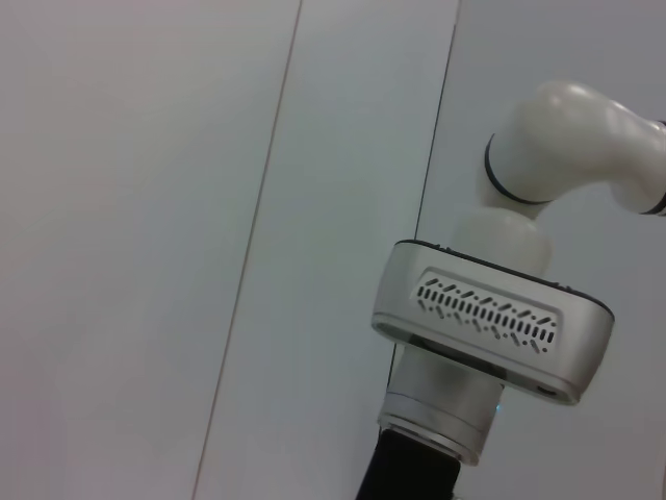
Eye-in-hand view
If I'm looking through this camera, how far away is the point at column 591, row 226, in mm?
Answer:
854
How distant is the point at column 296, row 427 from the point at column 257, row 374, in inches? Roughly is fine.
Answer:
4
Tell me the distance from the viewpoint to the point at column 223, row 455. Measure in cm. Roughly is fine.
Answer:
66
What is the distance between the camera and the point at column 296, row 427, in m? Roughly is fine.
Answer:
0.75
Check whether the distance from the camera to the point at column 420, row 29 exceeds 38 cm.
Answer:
Yes
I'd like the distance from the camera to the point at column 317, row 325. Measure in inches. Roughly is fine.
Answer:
30
